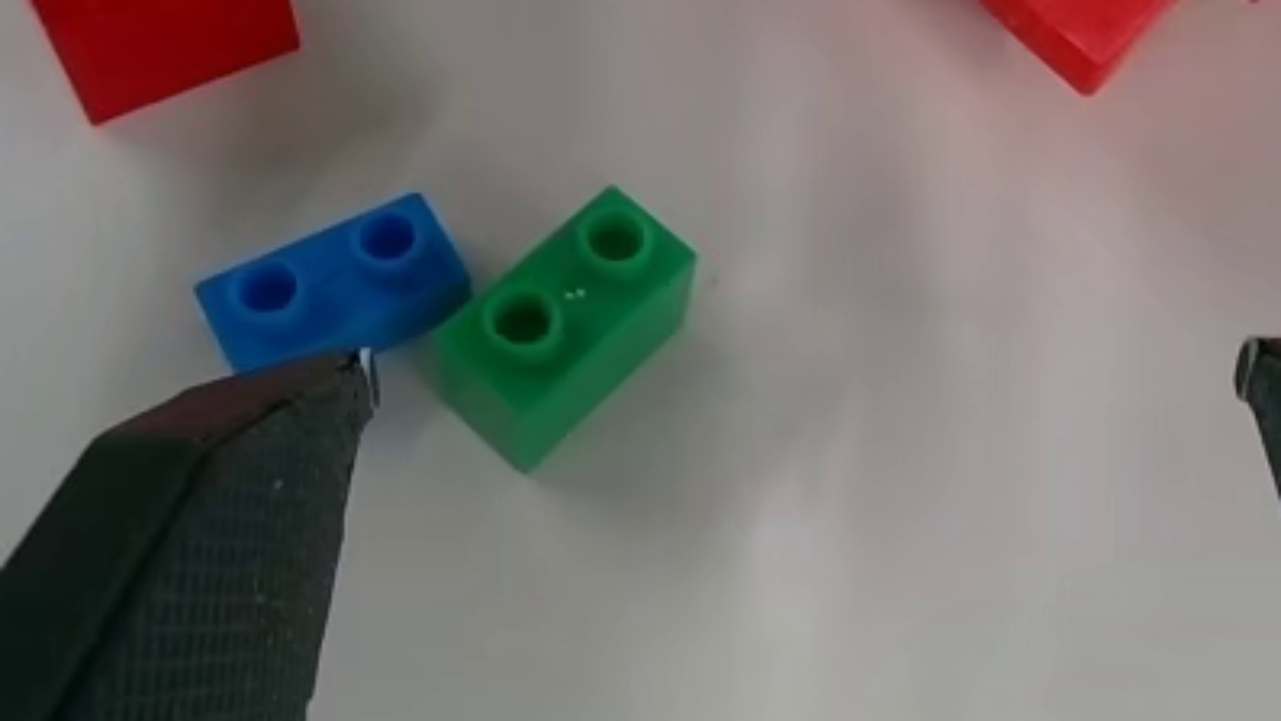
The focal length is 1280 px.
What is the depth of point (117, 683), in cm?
6.1
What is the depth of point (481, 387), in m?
0.16
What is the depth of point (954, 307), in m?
0.20
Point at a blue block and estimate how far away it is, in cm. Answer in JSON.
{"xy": [374, 281], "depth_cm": 16.5}
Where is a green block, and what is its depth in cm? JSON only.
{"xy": [532, 355], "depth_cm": 15.6}
